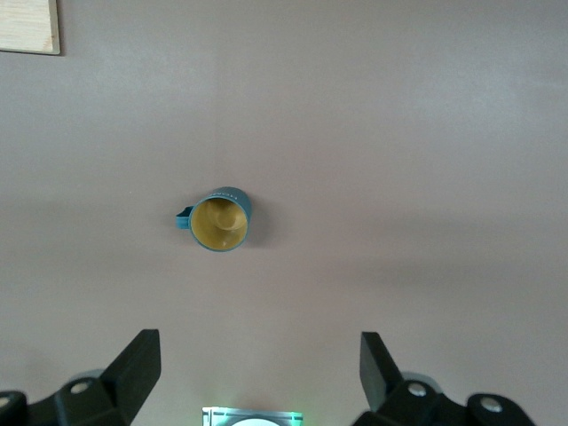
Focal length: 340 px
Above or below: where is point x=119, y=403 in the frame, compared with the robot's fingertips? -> below
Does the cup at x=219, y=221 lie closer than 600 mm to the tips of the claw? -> yes
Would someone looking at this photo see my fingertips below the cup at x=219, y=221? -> yes
